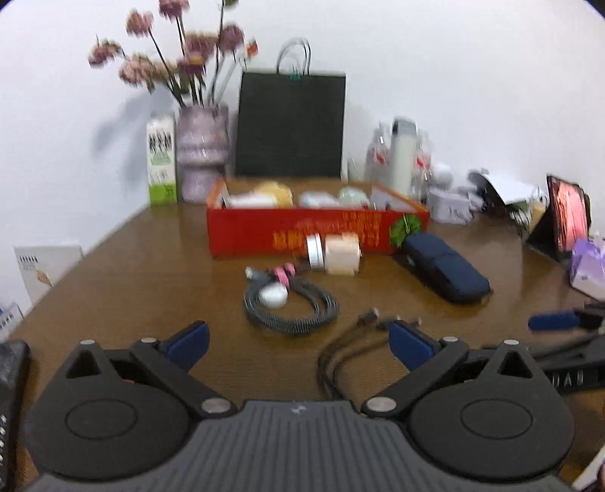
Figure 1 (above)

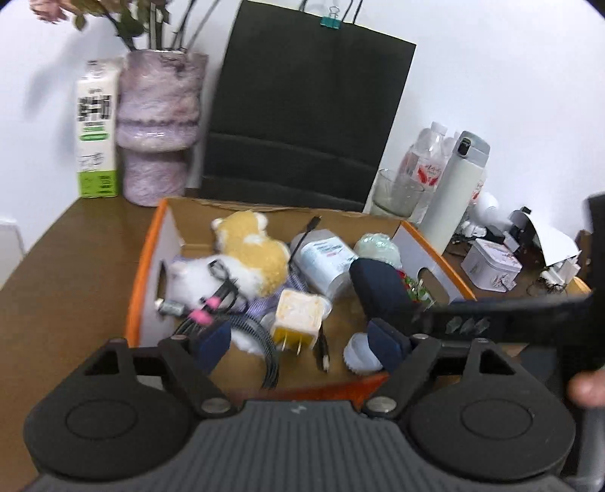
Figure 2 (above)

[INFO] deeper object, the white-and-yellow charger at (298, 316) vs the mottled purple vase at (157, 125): The mottled purple vase.
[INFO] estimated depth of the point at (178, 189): 0.409 m.
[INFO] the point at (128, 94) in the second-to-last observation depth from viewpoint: 0.597 m.
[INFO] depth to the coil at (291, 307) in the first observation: 0.279 m.
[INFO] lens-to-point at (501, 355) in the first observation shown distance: 0.071 m.
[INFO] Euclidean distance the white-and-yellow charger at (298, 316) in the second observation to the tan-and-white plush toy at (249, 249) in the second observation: 0.080 m.
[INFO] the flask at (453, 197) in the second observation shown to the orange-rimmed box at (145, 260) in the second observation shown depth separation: 0.212 m.
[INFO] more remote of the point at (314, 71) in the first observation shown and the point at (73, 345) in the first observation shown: The point at (314, 71) in the first observation shown.
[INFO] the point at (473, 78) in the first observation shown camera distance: 0.665 m.
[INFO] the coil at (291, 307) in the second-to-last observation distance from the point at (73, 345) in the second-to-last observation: 0.223 m.
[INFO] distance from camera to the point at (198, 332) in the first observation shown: 0.121 m.
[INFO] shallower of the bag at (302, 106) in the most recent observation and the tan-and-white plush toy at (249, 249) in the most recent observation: The tan-and-white plush toy.
